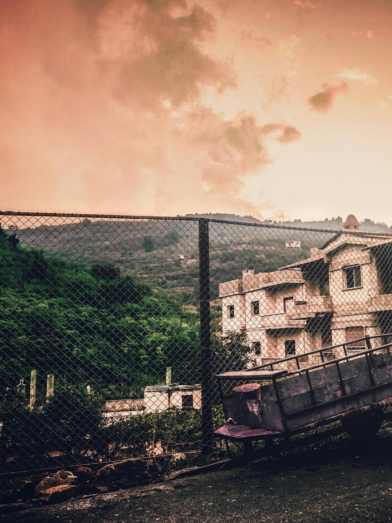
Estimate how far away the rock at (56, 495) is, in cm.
402.7
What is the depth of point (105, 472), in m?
4.488
